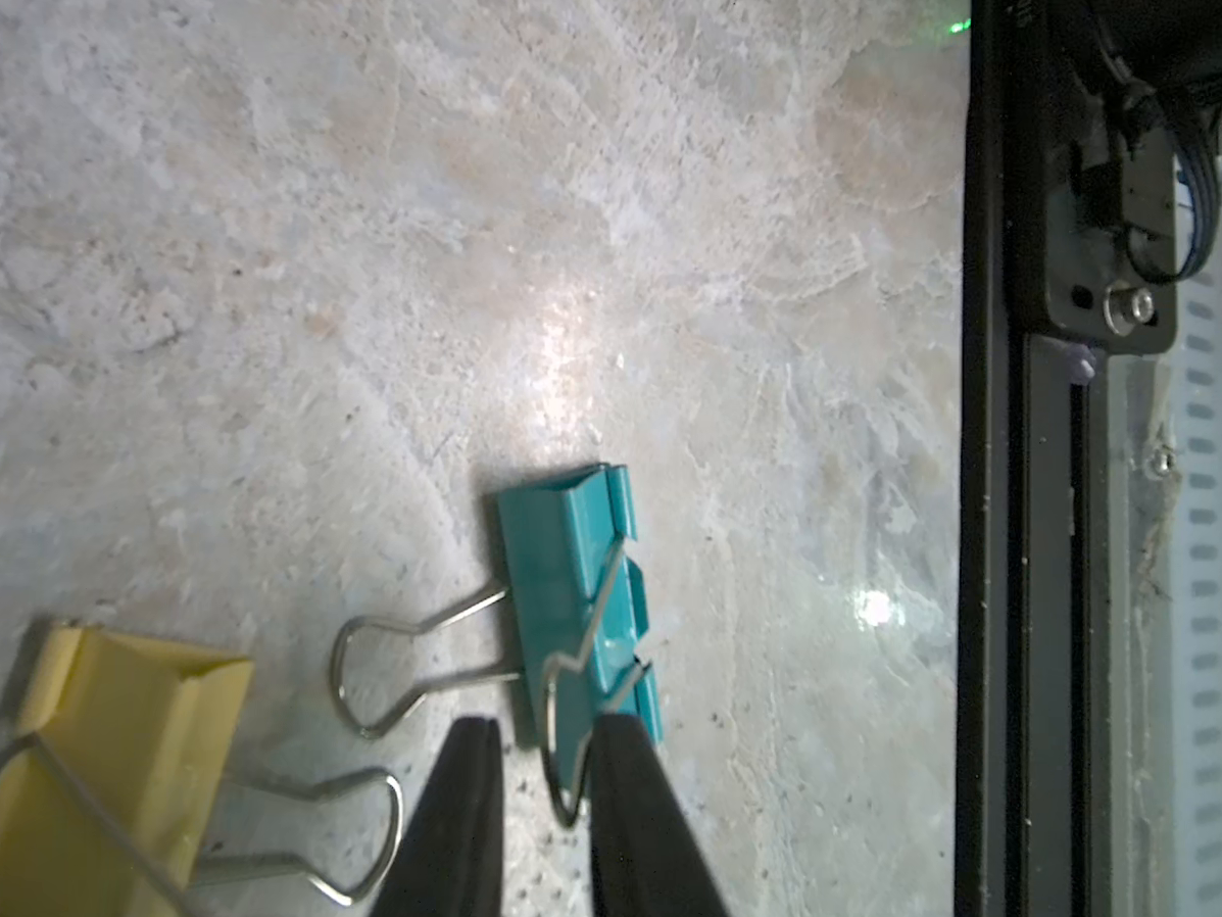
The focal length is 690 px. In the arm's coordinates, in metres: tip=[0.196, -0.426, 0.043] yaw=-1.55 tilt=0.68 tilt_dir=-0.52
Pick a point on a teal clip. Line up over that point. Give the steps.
Teal clip: at (576, 584)
Going straight down, the gripper lands at: (474, 672)
Gap right in the picture ≈ 0.013 m
Gap up in the picture ≈ 0.017 m
Picture right, in the arm's axes = (cos(yaw), sin(yaw)) = (cos(-1.55), sin(-1.55)) = (0.021, -1.000)
Picture up, in the arm's axes = (-sin(yaw), cos(yaw)) = (1.000, 0.021)
Move = gap right * picture right + gap up * picture up = 0.013 * (0.021, -1.000) + 0.017 * (1.000, 0.021) = (0.017, -0.013) m
Target = tip + move = (0.196, -0.426) + (0.017, -0.013) = (0.213, -0.439) m
Length of the move = sqrt(0.017^2 + (-0.013)^2) = 0.021 m
Lined up already (within 0.02 m)? 0.021 >= 0.02, so no
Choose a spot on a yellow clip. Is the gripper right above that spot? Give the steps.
Yellow clip: at (109, 778)
Going straight down, the gripper lands at: (474, 672)
Gap right in the picture ≈ -0.055 m
Gap up in the picture ≈ -0.001 m
Picture right, in the arm's axes = (cos(yaw), sin(yaw)) = (cos(-1.55), sin(-1.55)) = (0.021, -1.000)
Picture up, in the arm's axes = (-sin(yaw), cos(yaw)) = (1.000, 0.021)
Move = gap right * picture right + gap up * picture up = -0.055 * (0.021, -1.000) + (-0.001) * (1.000, 0.021) = (-0.002, 0.055) m
Target = tip + move = (0.196, -0.426) + (-0.002, 0.055) = (0.194, -0.371) m
Length of the move = sqrt((-0.002)^2 + 0.055^2) = 0.055 m
Lined up (within 0.02 m)? 0.055 >= 0.02, so no
